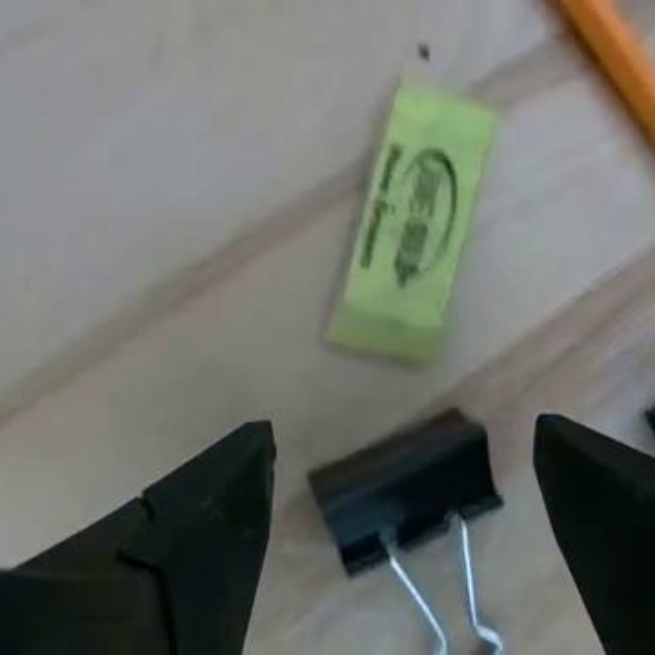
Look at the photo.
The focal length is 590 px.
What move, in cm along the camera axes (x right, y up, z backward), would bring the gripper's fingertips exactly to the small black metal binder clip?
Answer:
0.1, -1.0, 0.2
